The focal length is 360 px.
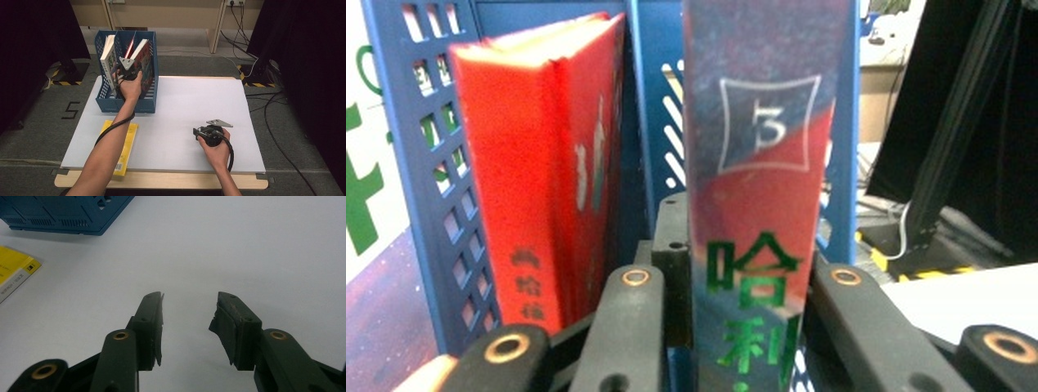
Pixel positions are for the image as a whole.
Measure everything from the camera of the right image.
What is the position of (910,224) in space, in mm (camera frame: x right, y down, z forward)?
(859, 111, 1385)

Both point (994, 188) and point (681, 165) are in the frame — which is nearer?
point (681, 165)

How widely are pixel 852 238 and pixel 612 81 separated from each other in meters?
0.116

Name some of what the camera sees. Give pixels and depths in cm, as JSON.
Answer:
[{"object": "red book", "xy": [542, 172], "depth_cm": 5.0}]

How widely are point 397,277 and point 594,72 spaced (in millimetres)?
96

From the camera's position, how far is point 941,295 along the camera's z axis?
0.361 meters

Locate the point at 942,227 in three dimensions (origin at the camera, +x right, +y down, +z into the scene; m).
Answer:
(1.022, 0.128, 1.431)

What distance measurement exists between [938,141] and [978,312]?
1112 mm

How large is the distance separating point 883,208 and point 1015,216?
0.470 meters

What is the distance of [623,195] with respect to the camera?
0.819 ft

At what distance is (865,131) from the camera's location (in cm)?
155.2

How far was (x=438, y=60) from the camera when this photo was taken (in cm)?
14.4

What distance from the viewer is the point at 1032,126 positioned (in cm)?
102.7

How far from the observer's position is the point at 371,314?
0.102 metres

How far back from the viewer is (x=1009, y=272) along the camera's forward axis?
0.394 metres

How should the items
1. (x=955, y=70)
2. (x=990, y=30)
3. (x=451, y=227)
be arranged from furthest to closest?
(x=955, y=70) > (x=990, y=30) > (x=451, y=227)

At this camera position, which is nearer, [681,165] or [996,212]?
[681,165]

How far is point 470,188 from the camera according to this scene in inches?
6.44
